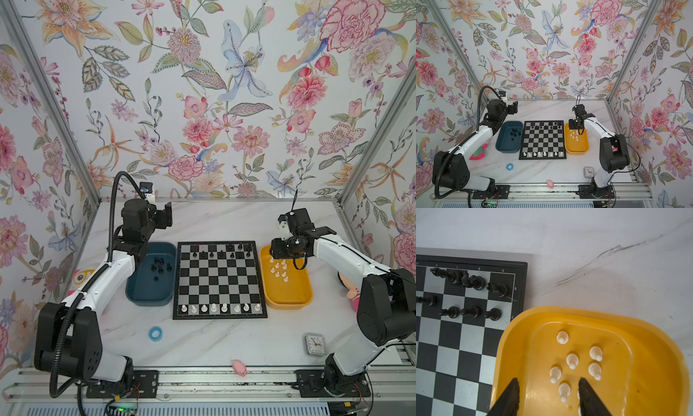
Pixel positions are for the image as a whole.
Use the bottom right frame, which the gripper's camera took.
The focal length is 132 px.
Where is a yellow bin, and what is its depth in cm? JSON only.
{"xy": [670, 354], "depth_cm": 10.6}
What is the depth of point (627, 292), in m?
0.170
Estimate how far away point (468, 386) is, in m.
0.185
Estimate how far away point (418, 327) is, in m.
0.200
